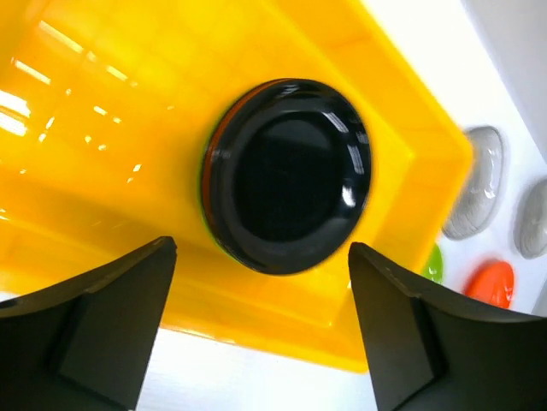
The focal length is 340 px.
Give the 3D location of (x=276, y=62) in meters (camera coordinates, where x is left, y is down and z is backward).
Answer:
(-0.002, -0.114, -0.261)

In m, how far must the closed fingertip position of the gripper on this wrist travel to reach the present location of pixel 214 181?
0.082

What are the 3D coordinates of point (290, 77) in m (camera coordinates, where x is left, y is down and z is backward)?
(-0.013, -0.106, -0.270)

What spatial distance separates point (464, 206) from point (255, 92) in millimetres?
370

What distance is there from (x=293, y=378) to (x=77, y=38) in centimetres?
34.8

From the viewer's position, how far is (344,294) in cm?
36.0

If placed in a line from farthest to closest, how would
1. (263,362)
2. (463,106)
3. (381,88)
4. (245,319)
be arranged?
(463,106), (263,362), (381,88), (245,319)

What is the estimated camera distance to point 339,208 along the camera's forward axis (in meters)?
0.277

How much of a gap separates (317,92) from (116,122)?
136 mm

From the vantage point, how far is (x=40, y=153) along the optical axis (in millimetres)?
195

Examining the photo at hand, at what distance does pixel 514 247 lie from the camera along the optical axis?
0.577m

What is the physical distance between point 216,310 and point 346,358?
14.2 cm

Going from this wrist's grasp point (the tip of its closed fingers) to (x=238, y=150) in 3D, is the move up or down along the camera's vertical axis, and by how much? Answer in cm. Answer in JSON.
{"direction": "up", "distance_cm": 5.4}

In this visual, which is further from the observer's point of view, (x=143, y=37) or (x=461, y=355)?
(x=143, y=37)

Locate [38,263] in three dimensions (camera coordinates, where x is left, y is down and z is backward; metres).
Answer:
(0.123, 0.028, -0.173)

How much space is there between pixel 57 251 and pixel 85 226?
23 mm

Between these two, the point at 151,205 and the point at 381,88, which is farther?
the point at 381,88

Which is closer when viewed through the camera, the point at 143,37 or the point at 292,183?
the point at 143,37

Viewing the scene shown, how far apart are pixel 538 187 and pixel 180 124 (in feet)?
2.006

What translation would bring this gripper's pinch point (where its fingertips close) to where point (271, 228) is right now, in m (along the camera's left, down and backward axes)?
(-0.004, -0.002, -0.102)

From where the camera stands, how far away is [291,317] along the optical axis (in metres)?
0.329

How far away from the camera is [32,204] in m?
0.198

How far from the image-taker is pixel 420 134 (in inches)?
12.71

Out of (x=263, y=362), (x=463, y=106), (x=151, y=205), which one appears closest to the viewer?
(x=151, y=205)

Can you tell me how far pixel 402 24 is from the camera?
32.6 cm

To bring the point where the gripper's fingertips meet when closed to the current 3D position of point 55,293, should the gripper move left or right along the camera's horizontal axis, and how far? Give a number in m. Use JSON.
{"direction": "left", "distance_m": 0.049}

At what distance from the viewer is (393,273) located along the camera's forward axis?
3.99 inches
